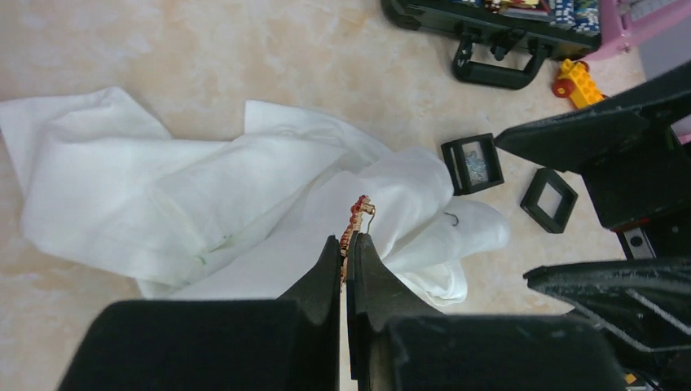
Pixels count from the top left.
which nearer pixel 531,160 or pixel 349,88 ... Pixel 531,160
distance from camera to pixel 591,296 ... 15.5 cm
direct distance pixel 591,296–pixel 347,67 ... 34.4 cm
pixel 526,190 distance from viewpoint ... 50.2 cm
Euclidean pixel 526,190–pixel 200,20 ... 46.4 cm
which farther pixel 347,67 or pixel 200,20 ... Pixel 347,67
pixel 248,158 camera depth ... 32.9 cm
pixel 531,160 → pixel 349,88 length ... 25.9 cm
